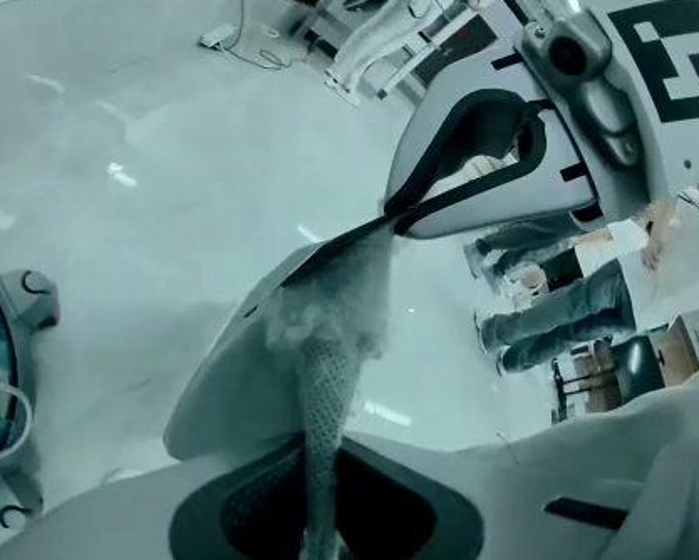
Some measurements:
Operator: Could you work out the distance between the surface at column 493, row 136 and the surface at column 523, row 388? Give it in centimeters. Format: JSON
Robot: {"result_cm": 238.7}
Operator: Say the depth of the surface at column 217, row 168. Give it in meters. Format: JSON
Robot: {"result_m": 0.581}
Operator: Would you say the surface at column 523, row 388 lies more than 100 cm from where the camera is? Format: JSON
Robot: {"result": true}
